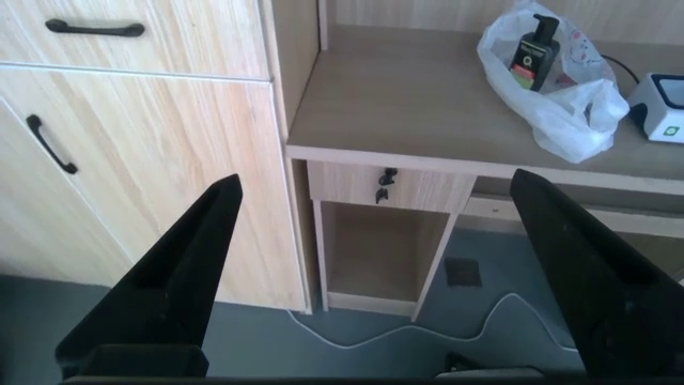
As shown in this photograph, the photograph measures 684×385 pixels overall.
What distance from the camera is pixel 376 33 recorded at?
2.634 ft

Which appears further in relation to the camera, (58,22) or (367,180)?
(367,180)

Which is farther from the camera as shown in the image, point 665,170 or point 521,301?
point 521,301

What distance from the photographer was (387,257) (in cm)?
106.6

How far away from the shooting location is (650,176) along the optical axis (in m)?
0.532

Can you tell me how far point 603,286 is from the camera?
0.273 feet

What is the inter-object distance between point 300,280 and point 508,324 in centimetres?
65.1

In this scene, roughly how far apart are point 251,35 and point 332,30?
40.6 cm

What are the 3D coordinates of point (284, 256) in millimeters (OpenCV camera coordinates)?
(-127, 130, 798)

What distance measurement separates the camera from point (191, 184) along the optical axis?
2.130ft

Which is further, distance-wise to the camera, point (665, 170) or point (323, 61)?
point (323, 61)

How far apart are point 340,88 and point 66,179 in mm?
559

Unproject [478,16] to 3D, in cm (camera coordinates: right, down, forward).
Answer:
(31.1, -41.2, 78.9)

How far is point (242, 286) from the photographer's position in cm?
92.7

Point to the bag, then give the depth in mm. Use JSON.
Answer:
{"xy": [568, 102], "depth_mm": 518}

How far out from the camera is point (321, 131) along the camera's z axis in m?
0.585

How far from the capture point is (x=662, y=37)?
785 millimetres

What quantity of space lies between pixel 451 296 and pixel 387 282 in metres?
0.236
